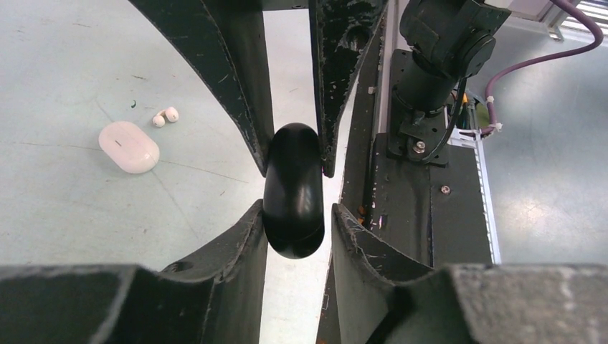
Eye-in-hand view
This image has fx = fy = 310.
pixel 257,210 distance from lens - 5.1 inches
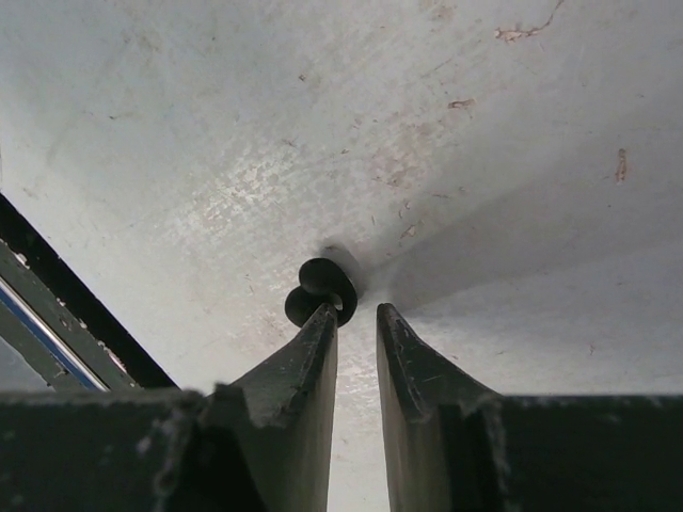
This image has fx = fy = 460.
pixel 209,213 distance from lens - 6.6 inches
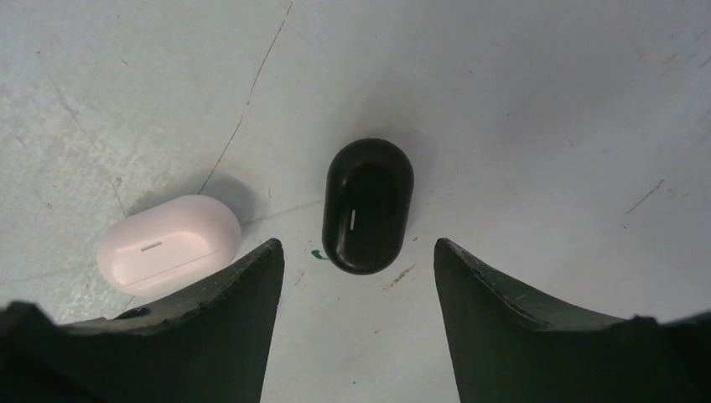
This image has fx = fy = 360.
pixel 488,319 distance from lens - 3.4 inches
